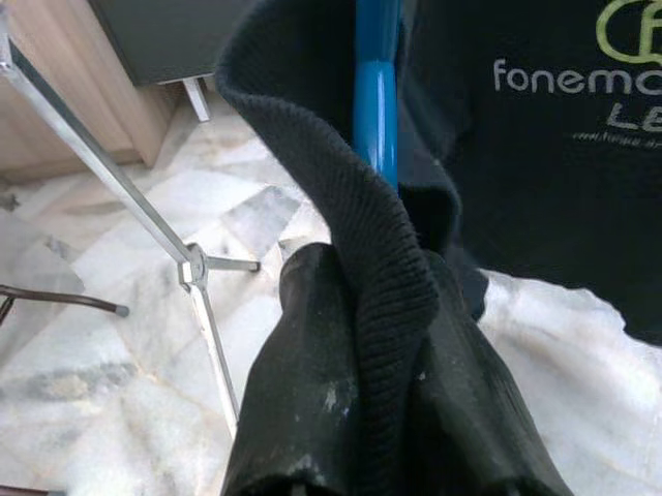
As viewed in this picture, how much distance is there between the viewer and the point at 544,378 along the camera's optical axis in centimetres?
78.6

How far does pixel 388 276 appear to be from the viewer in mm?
61

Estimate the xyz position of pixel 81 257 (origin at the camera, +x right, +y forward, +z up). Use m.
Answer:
(-0.709, 1.173, -0.022)

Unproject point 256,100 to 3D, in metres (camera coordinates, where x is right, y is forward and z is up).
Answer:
(-0.013, 0.075, 0.027)

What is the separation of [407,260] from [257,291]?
975mm

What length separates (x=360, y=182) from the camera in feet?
0.216

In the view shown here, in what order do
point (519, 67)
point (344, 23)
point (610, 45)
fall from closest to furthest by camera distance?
point (344, 23)
point (610, 45)
point (519, 67)

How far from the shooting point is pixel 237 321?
0.962 metres

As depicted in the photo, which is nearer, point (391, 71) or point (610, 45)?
point (391, 71)

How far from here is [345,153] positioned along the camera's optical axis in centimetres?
6.9

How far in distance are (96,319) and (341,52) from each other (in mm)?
1103

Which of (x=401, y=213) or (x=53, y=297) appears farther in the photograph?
(x=53, y=297)

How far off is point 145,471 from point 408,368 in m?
0.891

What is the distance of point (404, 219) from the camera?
0.062 metres

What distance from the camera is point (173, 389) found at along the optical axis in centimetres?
87.0

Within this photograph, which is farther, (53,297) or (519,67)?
(53,297)

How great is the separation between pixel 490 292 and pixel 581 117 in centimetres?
52.5

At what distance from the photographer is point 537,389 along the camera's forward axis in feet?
2.547

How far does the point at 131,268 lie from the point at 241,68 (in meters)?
1.149

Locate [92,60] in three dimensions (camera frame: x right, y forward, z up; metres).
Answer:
(-0.674, 1.165, 0.539)

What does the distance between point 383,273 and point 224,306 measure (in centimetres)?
97.8

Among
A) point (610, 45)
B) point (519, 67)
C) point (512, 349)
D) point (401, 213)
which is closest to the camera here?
point (401, 213)

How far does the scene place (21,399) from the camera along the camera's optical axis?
2.972 ft
